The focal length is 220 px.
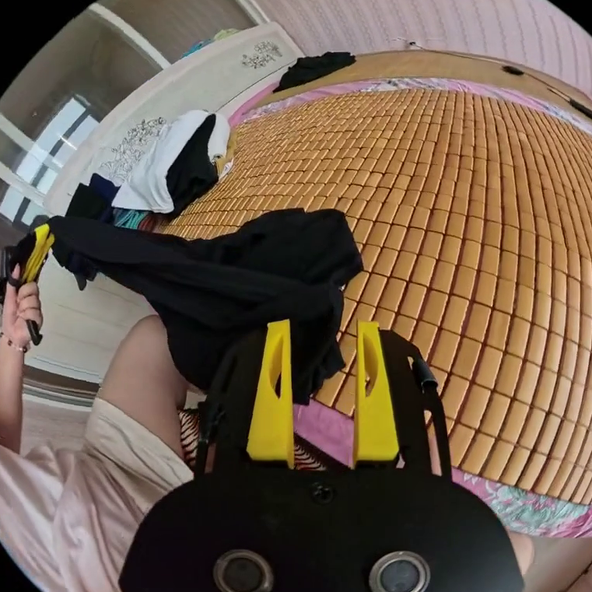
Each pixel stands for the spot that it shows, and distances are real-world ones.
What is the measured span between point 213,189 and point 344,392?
0.757m

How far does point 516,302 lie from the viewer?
0.175 metres

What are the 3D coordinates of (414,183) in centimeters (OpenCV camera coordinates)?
(20.1, -20.5, 32.2)

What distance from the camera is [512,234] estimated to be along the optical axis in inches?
8.07

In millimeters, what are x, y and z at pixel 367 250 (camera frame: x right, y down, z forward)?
(104, -70, 307)

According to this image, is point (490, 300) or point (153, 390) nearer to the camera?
point (490, 300)

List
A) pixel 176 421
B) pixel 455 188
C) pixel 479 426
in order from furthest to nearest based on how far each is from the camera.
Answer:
1. pixel 176 421
2. pixel 455 188
3. pixel 479 426

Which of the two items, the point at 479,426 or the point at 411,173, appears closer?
the point at 479,426

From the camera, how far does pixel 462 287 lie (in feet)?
0.718

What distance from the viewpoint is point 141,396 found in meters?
0.339

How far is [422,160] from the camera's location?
339 millimetres

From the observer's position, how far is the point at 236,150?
79.5 cm

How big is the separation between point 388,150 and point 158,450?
72.9 cm

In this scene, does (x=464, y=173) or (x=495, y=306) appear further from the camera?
(x=464, y=173)

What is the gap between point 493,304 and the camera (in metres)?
0.191

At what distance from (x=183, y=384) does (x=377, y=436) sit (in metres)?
0.535

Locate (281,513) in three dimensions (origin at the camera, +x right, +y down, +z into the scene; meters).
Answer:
(-0.005, 0.049, 0.034)

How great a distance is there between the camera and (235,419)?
6.6 centimetres

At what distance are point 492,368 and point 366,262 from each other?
0.215m

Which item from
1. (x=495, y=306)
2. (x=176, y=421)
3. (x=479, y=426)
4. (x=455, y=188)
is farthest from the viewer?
(x=176, y=421)

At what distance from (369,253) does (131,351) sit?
539 mm

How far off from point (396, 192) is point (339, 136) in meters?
0.308

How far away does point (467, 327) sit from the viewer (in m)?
0.197
